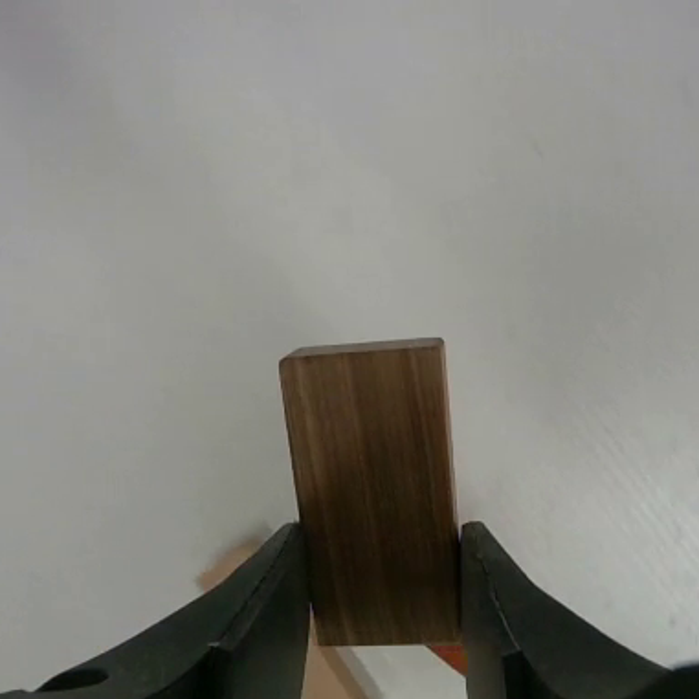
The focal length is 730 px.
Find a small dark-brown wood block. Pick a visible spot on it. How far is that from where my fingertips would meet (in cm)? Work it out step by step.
Where the fingertips would meet: pixel (387, 539), depth ≈ 14.9 cm
Small dark-brown wood block: pixel (366, 408), depth ≈ 13.5 cm
Ahead = object depth - fingertip depth = 13.5 - 14.9 = -1.4 cm
Right of the fingertips ≈ -0.4 cm
Down from the fingertips ≈ -2.6 cm
Total distance = sqrt(ahead^2 + right^2 + down^2) = sqrt((-1.4)^2 + (-0.4)^2 + (-2.6)^2) = 3.0 cm
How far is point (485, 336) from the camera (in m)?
0.31
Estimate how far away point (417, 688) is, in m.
0.30
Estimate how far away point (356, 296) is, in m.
0.32
